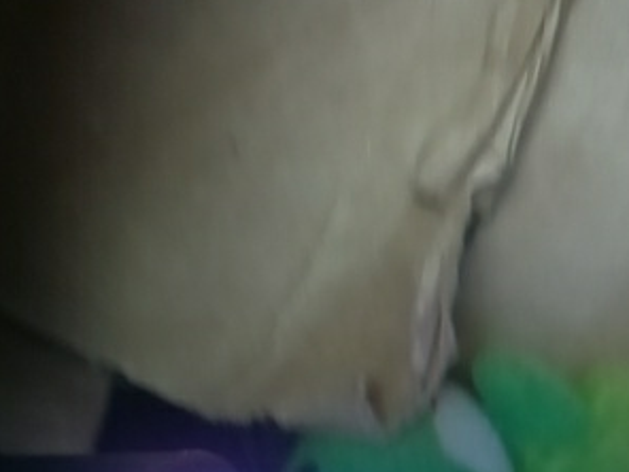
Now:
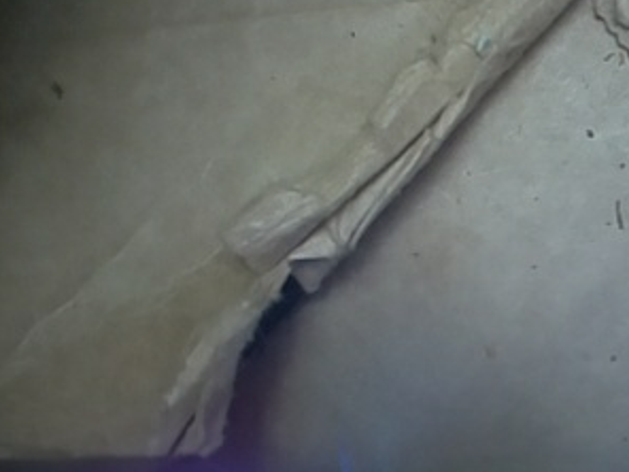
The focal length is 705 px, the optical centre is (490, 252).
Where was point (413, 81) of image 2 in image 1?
[510, 11]
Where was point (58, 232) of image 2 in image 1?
[268, 240]
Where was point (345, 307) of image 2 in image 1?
[511, 216]
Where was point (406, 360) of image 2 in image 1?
[575, 240]
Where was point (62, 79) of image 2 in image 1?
[219, 119]
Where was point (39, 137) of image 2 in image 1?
[220, 172]
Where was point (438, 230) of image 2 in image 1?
[564, 127]
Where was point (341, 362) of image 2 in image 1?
[523, 261]
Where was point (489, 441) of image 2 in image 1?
out of view
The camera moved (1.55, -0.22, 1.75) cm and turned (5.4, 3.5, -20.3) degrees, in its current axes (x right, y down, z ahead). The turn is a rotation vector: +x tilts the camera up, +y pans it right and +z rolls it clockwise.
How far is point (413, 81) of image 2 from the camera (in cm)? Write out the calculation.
In image 1: (510, 11)
Lens distortion: small
Without the rotation = (510, 11) rotated by (-5.4, -3.5, 20.3) degrees = (536, 96)
Disparity in x = 536 - 413 = 123 px
Pixels from centre = 536 - 490 = 46 px
Depth = (focal length * move right - pixels from centre * move ahead) / disparity = (705 * 1.55 - 46 * 1.75) / 123 = (1092.75 - 80.5) / 123 = 1012.25 / 123 = 8.2 cm
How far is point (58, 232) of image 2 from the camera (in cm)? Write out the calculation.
In image 1: (268, 240)
Lens distortion: too large to triangulate
Estimated depth: about 8.6 cm
